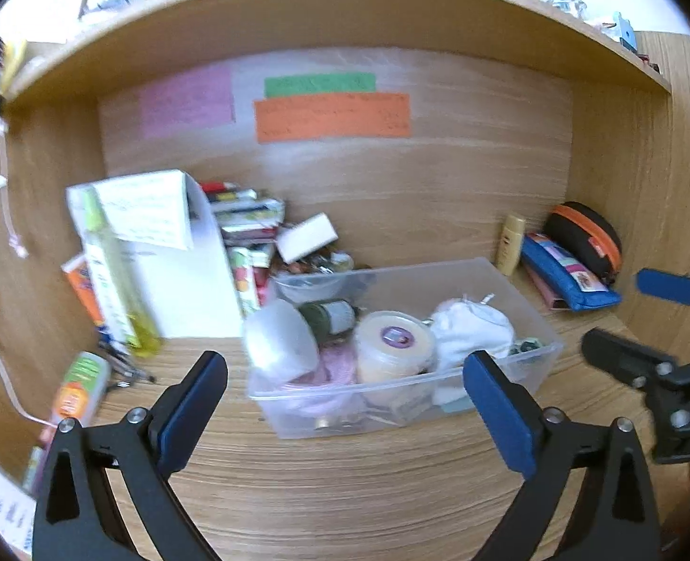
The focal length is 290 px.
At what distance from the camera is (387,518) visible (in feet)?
0.521

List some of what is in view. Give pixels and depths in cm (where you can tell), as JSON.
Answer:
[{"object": "clear plastic bin", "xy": [536, 363]}, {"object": "white box", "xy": [306, 238], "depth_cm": 34.8}, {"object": "white round lid", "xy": [280, 344], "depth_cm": 20.6}, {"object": "purple label", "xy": [397, 335], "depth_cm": 23.7}, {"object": "white stand", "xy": [176, 269], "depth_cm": 29.2}, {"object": "dark green bottle", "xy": [330, 316], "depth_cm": 25.2}]

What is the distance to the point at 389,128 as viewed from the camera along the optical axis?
35.3cm

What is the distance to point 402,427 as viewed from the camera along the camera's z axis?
231 millimetres

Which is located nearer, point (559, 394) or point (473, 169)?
point (559, 394)

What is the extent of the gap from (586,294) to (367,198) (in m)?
0.340

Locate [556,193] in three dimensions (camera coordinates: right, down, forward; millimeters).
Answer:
(385, -155, 410)

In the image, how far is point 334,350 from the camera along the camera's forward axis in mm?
277

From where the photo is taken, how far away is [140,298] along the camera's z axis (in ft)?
1.000

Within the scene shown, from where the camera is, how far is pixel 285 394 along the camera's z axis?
0.601 feet

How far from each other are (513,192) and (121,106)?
0.641 metres

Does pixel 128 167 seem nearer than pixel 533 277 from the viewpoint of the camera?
Yes

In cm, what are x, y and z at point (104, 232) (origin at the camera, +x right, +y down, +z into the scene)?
(-25.8, -4.9, 23.0)

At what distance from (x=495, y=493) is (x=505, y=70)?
521 mm

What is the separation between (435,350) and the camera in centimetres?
23.1

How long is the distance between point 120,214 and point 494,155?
1.652 feet

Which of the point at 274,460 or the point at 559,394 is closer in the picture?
the point at 274,460

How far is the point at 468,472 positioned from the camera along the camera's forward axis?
0.602 feet
